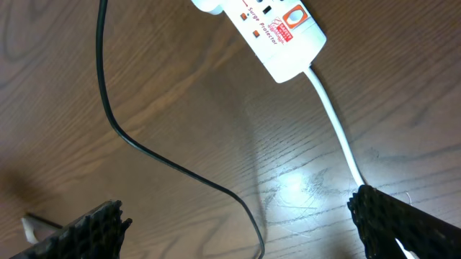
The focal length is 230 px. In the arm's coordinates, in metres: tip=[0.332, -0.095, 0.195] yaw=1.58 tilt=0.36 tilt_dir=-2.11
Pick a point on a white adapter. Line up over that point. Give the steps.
White adapter: pixel (274, 22)
Spot straight below the gripper: (281, 117)
Offset right in the picture ~ -0.008 m
Offset up in the picture ~ 0.103 m
Picture right, in the arm's axes = (cos(yaw), sin(yaw)) = (cos(1.58), sin(1.58)) = (-0.009, 1.000)
Picture up, in the arm's axes = (-sin(yaw), cos(yaw)) = (-1.000, -0.009)
Move = offset right * picture right + offset up * picture up = -0.008 * (-0.009, 1.000) + 0.103 * (-1.000, -0.009) = (-0.103, -0.009) m
Target = tip + move = (0.332, -0.095) + (-0.103, -0.009) = (0.229, -0.104) m
Distance to move = sqrt((-0.103)**2 + (-0.009)**2) = 0.103 m
Lined up already (within 0.02 m)? 0.103 >= 0.02, so no
